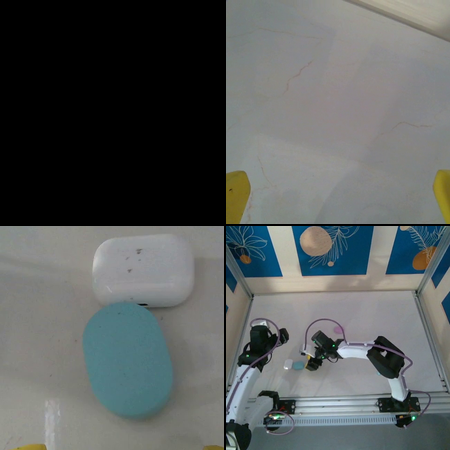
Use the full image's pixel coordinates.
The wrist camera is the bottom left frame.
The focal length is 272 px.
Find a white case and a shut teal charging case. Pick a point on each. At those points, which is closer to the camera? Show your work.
White case: pixel (143, 269), depth: about 15.1 cm
Shut teal charging case: pixel (128, 358), depth: about 13.0 cm
Depths: 13.0 < 15.1
Answer: shut teal charging case
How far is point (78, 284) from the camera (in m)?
0.179
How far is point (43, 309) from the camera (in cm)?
17.8
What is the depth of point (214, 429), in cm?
13.5
